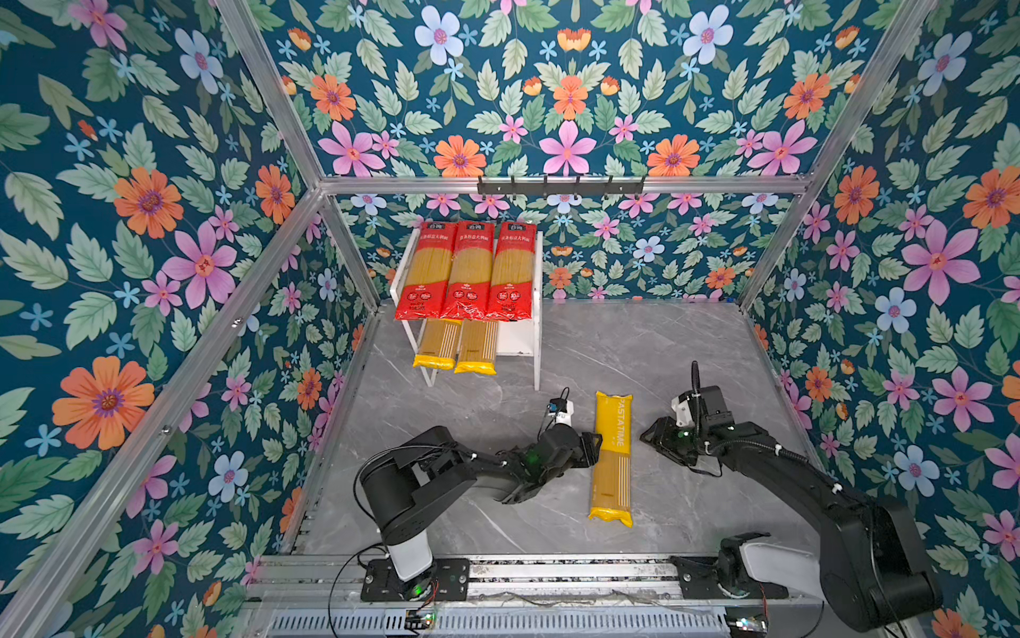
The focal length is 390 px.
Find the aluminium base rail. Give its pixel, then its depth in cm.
(287, 597), 74.7 cm
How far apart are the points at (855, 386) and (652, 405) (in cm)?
43.6
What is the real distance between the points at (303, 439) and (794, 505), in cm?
100.2
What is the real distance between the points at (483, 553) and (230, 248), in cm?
76.2
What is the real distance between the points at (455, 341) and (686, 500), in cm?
62.7
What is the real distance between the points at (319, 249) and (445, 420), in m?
0.54
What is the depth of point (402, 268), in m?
0.80
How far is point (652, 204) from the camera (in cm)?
101.7
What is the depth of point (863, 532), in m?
0.42
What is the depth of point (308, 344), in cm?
95.7
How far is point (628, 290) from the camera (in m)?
1.24
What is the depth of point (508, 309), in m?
0.74
